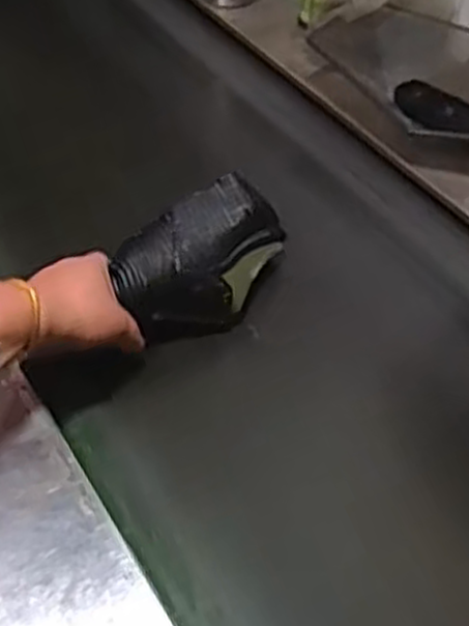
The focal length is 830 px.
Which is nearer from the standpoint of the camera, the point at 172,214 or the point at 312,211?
the point at 172,214

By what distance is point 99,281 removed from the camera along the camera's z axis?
0.643 meters

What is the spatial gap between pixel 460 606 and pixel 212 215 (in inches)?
14.51

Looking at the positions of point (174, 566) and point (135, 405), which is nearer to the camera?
point (174, 566)

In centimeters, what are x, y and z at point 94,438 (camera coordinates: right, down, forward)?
(-10.9, 9.7, 64.8)

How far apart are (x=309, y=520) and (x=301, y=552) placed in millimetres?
27

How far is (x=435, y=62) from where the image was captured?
1038 millimetres

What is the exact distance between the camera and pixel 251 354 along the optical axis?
0.738 m

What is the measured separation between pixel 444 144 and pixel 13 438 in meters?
0.606

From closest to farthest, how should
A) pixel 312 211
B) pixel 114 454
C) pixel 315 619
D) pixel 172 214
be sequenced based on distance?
pixel 315 619
pixel 114 454
pixel 172 214
pixel 312 211

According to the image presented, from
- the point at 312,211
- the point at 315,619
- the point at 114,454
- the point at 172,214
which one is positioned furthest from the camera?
the point at 312,211

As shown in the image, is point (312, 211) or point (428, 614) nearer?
point (428, 614)

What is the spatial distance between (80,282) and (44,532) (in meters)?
0.188

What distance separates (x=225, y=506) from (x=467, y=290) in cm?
33.7

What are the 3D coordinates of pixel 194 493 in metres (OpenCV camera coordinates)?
(-0.031, 0.134, 0.631)

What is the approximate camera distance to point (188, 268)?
710mm

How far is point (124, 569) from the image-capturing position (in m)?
0.530

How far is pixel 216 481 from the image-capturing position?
0.640 meters

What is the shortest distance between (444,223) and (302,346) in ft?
0.743

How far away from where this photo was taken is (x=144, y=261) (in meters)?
0.699

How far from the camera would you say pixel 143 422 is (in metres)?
0.668

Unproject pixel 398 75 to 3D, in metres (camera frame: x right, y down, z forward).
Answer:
(0.198, -0.289, 1.001)

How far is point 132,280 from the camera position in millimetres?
695
